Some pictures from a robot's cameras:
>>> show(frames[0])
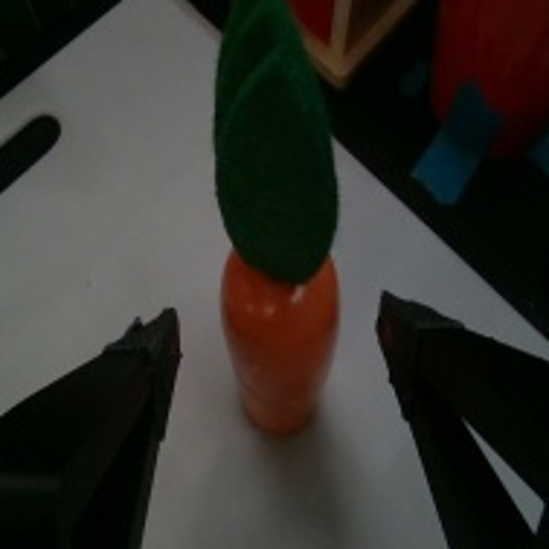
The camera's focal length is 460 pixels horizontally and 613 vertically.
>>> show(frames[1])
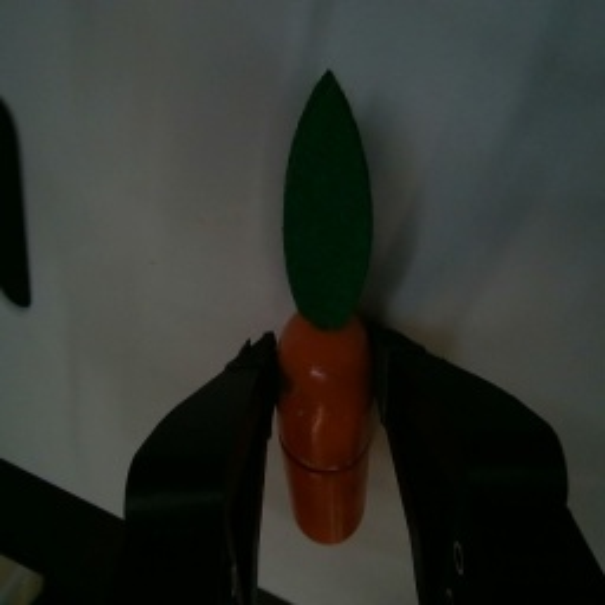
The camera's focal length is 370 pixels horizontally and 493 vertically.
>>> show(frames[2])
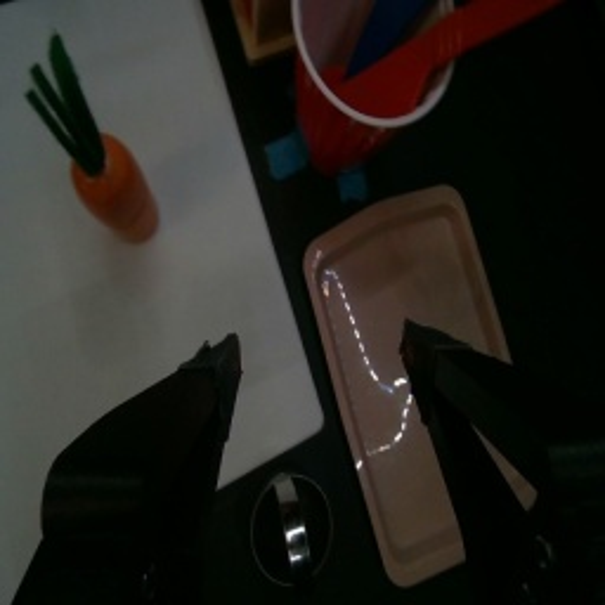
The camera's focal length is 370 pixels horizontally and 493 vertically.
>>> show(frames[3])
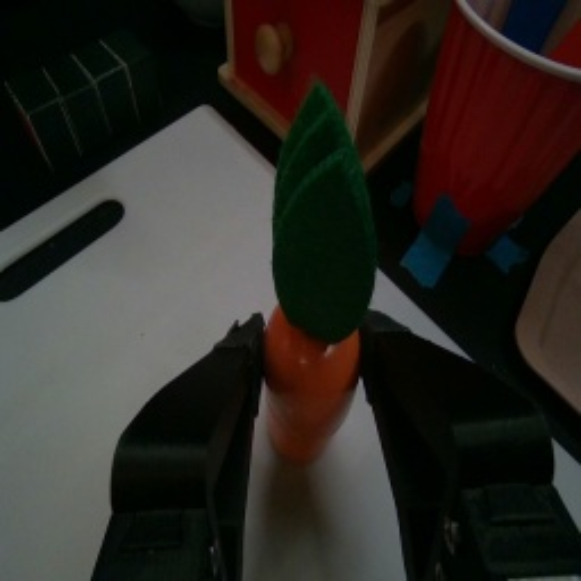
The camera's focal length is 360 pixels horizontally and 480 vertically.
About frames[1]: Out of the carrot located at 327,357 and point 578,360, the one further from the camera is point 578,360.
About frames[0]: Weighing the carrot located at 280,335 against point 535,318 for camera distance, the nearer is the carrot located at 280,335.
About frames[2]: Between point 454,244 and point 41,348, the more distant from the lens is point 454,244.
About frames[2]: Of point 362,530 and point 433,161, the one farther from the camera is point 433,161.
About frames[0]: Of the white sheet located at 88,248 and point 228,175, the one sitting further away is the white sheet located at 88,248.
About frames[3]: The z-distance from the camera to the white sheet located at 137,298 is 8.7in.
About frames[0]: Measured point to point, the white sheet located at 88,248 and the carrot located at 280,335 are 5.3in apart.
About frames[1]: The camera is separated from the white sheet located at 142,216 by 7.0in.
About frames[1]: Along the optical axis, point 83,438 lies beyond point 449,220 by 3.7in.
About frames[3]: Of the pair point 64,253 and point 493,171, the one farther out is point 64,253.
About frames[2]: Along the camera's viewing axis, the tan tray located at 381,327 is 12.4in out.
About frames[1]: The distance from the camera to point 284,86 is 5.7in.
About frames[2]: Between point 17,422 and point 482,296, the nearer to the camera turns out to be point 17,422.
